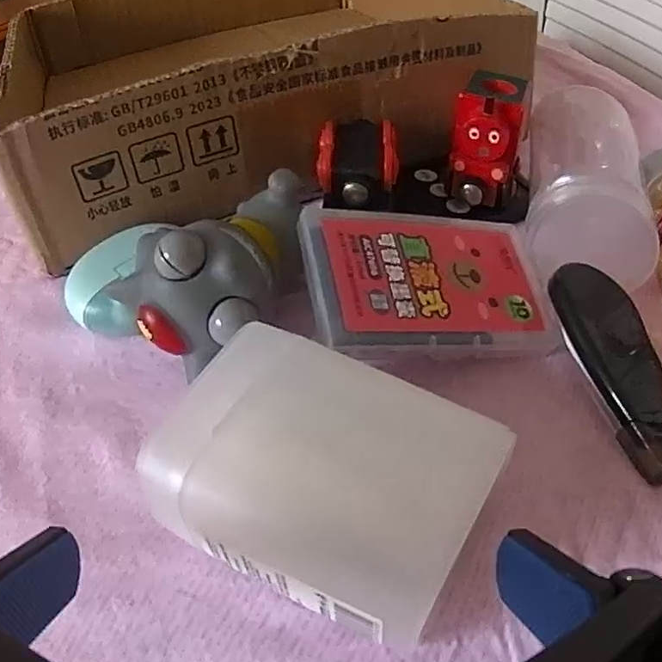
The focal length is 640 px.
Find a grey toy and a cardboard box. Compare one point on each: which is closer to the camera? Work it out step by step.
Grey toy: pixel (203, 279), depth ~ 20.2 cm
Cardboard box: pixel (156, 97), depth ~ 22.4 cm
Compare the depths: 20.2 < 22.4
Closer to the camera: grey toy
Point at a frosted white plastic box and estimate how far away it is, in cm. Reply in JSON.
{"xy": [279, 466], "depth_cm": 15.4}
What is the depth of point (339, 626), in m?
0.166
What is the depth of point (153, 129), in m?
0.234
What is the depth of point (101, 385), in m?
0.229
